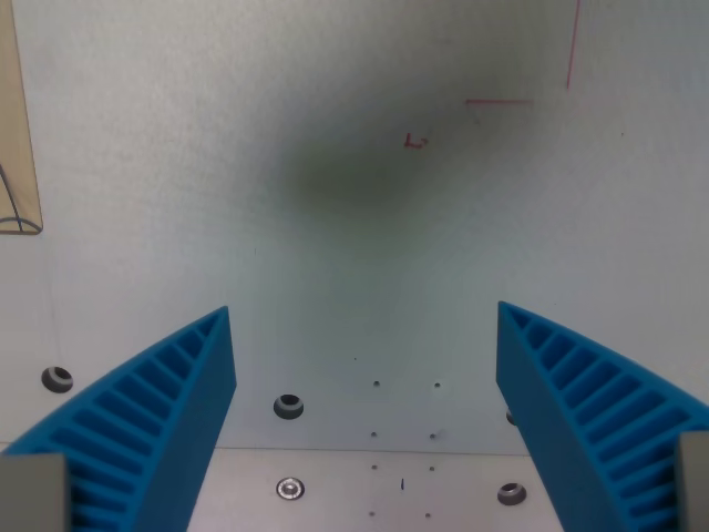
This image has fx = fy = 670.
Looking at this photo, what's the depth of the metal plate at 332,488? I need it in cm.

Estimated at 44.2 cm.

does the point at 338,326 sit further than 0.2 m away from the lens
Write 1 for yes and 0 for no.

1

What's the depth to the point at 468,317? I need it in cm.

That's 39.1 cm.

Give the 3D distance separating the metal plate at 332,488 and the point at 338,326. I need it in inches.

Close to 4.7 in.

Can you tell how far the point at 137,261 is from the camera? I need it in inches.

Roughly 14.7 in from the viewpoint.

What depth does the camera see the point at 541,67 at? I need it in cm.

It's roughly 33.2 cm from the lens.

